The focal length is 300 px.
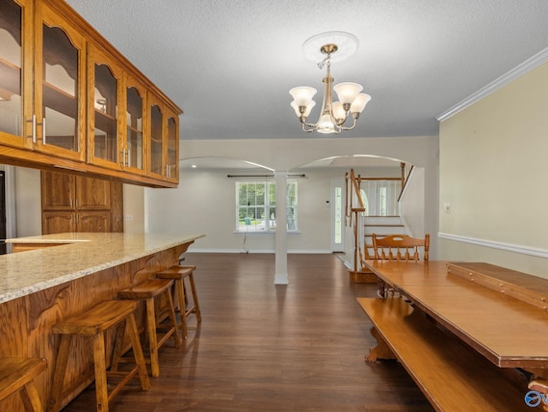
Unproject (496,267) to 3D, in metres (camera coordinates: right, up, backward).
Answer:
(1.58, -0.44, -2.10)

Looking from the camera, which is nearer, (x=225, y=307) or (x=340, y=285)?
(x=225, y=307)

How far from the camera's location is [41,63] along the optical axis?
59.1 inches

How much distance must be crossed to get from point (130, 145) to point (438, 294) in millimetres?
2369

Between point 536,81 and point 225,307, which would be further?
point 225,307

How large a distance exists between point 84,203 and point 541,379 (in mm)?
5056

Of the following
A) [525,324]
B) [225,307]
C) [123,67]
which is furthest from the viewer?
[225,307]

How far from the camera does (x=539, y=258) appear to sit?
2.16m

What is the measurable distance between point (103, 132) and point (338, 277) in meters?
4.04

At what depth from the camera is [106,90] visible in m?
2.04

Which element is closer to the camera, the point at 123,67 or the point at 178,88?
the point at 123,67

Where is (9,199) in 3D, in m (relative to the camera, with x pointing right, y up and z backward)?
(-3.80, 0.09, -4.29)

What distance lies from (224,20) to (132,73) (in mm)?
1006

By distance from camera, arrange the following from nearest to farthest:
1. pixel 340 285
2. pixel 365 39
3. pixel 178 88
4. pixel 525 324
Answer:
pixel 525 324 → pixel 365 39 → pixel 178 88 → pixel 340 285

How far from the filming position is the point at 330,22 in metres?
1.66

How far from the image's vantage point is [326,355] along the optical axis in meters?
2.37

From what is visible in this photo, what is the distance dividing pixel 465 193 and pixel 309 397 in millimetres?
2503

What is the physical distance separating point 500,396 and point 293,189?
6.44 metres

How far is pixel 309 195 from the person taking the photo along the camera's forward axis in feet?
24.6

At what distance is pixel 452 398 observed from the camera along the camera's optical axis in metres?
1.21

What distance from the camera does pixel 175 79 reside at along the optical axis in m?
2.47

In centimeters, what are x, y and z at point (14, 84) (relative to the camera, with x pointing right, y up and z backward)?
(-120, 56, -138)

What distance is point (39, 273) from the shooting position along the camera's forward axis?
1440mm
